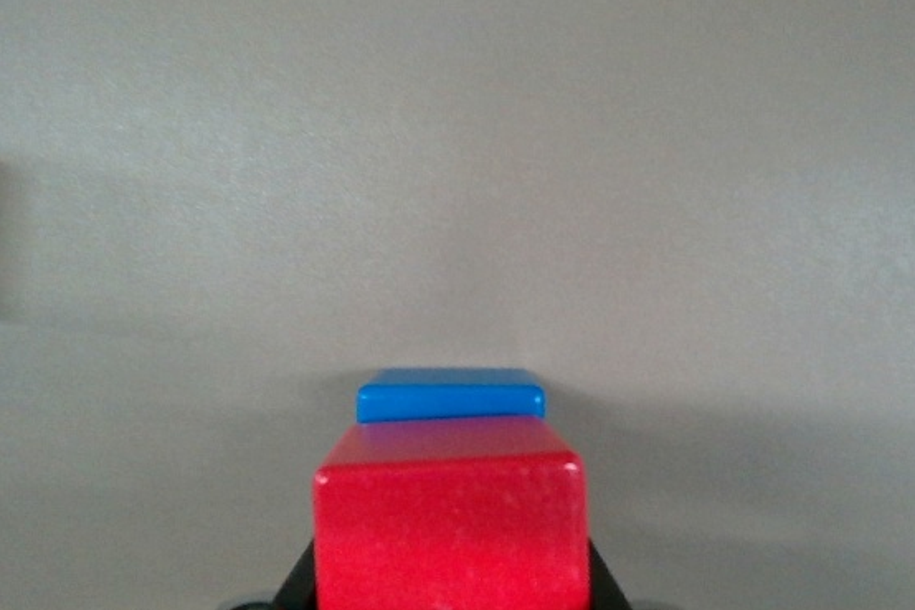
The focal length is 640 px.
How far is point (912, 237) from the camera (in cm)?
22.2
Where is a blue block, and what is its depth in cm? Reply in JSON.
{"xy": [453, 395], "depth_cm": 16.8}
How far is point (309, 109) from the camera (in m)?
0.209
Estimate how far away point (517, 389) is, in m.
0.172
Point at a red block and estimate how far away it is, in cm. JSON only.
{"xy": [448, 581], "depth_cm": 11.8}
